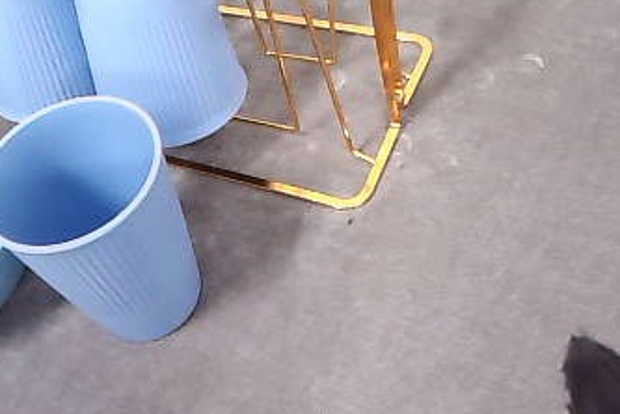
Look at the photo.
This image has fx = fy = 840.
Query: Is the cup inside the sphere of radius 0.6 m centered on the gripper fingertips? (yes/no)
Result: yes
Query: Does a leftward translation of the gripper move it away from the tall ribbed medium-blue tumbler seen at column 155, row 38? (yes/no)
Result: no
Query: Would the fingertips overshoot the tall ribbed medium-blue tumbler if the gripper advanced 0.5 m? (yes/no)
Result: yes
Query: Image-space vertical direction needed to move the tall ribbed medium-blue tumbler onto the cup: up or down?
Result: down
